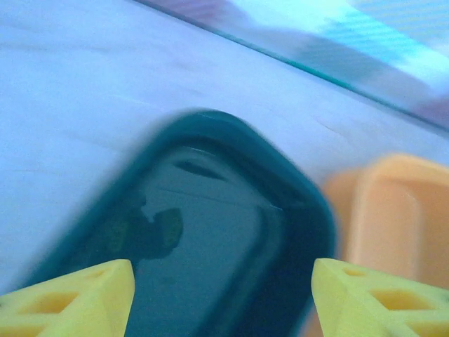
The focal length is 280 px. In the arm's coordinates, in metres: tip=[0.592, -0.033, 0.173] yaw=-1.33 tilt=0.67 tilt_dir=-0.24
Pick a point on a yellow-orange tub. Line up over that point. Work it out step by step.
Yellow-orange tub: at (393, 210)
Going straight down, the gripper lands at: (162, 233)
Offset right in the picture ≈ 0.250 m
Offset up in the picture ≈ 0.015 m
Picture right, in the arm's axes = (cos(yaw), sin(yaw)) = (cos(-1.33), sin(-1.33)) = (0.238, -0.971)
Picture up, in the arm's axes = (-sin(yaw), cos(yaw)) = (0.971, 0.238)
Move = offset right × picture right + offset up × picture up = 0.250 × (0.238, -0.971) + 0.015 × (0.971, 0.238) = (0.074, -0.239) m
New position = tip + move = (0.592, -0.033) + (0.074, -0.239) = (0.666, -0.272) m
Distance to move = √(0.074² + (-0.239)²) = 0.250 m
Already lined up (within 0.02 m)? 0.250 ≥ 0.02, so no
